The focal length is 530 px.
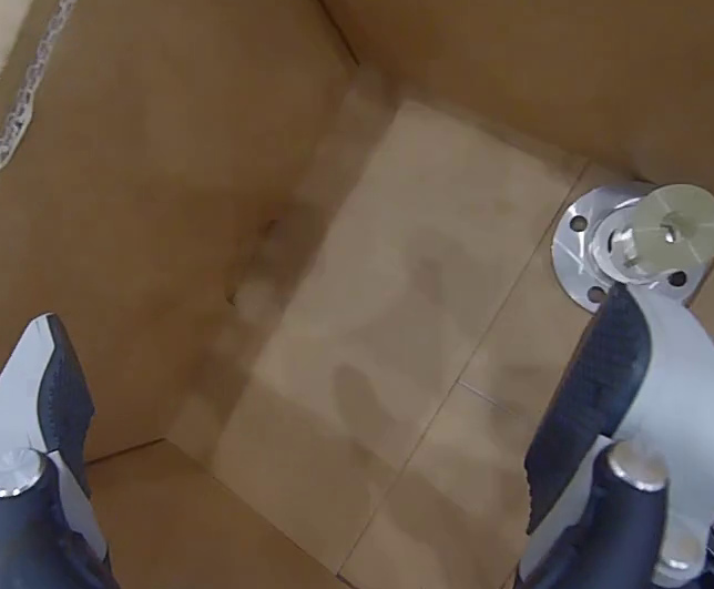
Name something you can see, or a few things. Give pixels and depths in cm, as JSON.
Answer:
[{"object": "round metal flange", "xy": [594, 252], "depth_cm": 22.6}]

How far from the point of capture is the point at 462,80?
218mm

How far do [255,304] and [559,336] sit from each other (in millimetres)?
142

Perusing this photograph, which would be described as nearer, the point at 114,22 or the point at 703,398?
the point at 703,398

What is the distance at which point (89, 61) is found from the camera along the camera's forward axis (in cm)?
13.1

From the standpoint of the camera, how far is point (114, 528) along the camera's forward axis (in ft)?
0.689

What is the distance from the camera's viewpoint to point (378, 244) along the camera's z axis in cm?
25.6

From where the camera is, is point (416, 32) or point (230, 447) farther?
point (230, 447)

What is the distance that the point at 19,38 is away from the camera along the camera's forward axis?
0.384ft

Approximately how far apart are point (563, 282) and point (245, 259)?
0.145 meters

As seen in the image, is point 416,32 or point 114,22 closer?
point 114,22

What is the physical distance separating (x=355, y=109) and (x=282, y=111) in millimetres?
53

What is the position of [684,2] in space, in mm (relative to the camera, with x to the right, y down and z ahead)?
(73, -64, 117)

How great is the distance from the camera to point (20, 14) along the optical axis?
116mm

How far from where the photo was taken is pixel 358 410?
25.6 cm

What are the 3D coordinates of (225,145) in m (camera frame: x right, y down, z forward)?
(-0.051, -0.054, 0.199)

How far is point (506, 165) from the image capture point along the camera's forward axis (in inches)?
9.55

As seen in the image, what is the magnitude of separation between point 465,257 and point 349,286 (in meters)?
0.055
